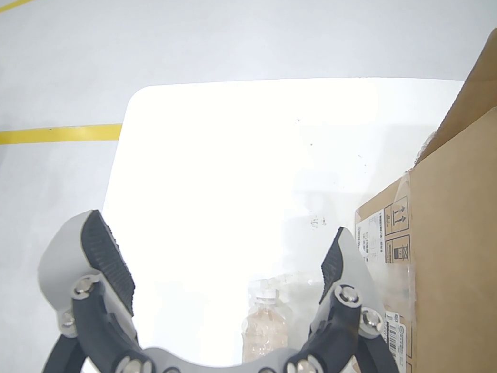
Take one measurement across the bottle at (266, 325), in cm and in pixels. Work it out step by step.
Real size ≈ 6.3 cm
Edges: (244, 325), (287, 326)
Size in pixels = √((287 - 244)² + (326 - 325)²) = 43 px
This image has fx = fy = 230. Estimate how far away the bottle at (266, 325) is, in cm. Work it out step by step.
Distance from the camera = focal length × real size / size in pixels = 230 × 6.3 / 43 = 33.7 cm
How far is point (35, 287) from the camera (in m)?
1.15
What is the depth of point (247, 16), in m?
1.31
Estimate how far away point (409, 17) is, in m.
1.12
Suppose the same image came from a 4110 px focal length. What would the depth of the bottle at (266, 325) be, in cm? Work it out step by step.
Distance from the camera = focal length × real size / size in pixels = 4110 × 6.3 / 43 = 602.2 cm
